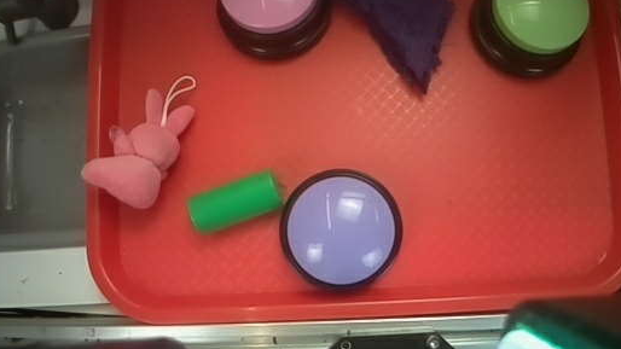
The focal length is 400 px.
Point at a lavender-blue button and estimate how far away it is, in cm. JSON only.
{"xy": [341, 228], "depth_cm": 26.9}
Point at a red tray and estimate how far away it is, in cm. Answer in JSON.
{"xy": [520, 167], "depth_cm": 32.2}
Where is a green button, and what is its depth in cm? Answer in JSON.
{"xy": [534, 10], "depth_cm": 29.3}
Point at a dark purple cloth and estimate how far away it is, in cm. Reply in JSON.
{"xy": [393, 17], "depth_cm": 31.2}
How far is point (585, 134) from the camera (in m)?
0.32
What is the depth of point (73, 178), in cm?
31.8
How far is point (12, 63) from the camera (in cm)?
32.4
